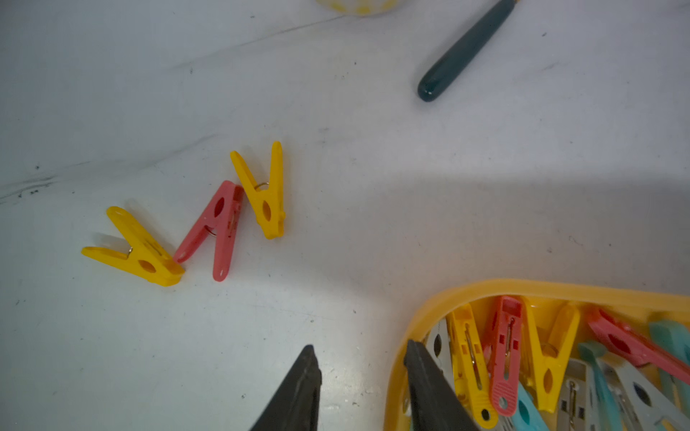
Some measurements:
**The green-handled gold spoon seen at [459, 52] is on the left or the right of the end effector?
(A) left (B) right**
B

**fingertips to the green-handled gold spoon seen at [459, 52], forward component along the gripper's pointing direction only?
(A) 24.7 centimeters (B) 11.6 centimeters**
B

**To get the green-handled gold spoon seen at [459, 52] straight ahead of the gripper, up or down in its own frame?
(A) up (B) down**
A

